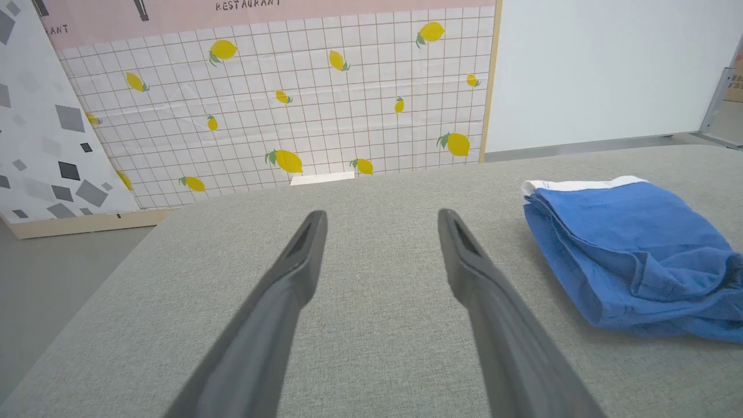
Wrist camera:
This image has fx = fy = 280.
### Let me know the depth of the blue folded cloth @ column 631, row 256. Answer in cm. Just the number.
20

